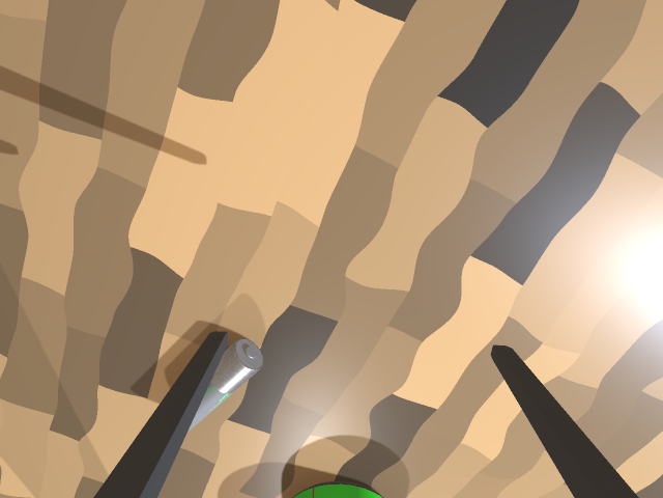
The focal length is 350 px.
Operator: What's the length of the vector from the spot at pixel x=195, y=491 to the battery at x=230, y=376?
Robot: 13.4 cm
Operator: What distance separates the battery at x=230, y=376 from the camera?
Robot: 18.9 cm
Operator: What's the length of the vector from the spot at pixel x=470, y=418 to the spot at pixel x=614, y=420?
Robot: 9.0 cm
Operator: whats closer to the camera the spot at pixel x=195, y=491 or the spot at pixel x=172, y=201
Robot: The spot at pixel x=172, y=201
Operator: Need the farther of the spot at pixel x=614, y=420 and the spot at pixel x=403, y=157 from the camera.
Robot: The spot at pixel x=614, y=420
